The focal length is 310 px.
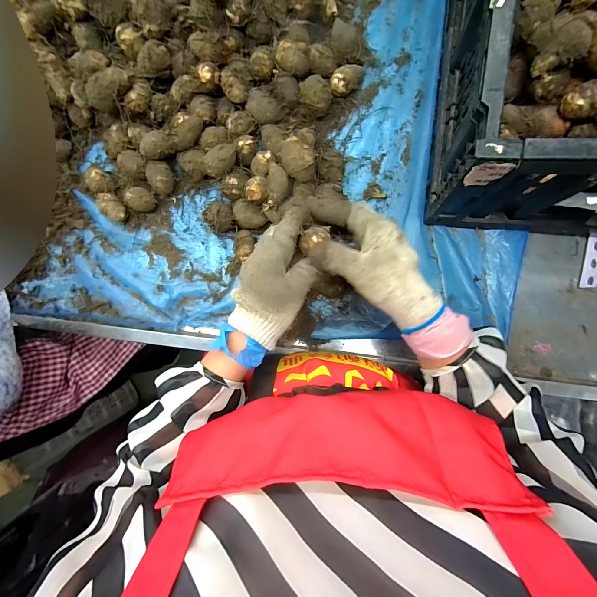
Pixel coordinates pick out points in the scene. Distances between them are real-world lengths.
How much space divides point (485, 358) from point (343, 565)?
22.8 centimetres

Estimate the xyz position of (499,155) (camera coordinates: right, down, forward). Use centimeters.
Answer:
(15.5, -11.1, 23.7)

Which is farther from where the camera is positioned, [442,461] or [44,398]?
[44,398]

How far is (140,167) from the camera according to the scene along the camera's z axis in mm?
457

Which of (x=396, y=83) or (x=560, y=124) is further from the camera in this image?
(x=396, y=83)

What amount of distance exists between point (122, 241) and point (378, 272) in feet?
1.360

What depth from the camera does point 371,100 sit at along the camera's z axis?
459mm

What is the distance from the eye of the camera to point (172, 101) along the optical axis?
0.448m

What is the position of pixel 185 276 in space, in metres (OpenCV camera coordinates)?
(-0.179, -0.035, 0.484)

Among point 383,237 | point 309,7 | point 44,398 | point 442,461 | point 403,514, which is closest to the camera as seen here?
point 403,514

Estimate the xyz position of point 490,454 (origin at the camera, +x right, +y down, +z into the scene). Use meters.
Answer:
(0.137, 0.111, 0.219)

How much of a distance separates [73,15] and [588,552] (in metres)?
0.742

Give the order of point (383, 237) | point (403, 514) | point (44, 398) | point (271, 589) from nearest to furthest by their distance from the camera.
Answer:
point (271, 589)
point (403, 514)
point (383, 237)
point (44, 398)

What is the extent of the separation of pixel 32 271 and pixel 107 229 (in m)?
0.154

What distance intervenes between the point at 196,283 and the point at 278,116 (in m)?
0.279

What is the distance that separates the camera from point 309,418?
23.5 centimetres

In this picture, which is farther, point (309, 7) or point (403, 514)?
point (309, 7)

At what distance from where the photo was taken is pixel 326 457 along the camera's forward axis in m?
0.203

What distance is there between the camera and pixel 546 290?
445mm

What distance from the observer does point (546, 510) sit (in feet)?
0.563

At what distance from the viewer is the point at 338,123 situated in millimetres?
462

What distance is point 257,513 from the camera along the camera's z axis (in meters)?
0.186

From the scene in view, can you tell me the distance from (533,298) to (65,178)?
74.0cm
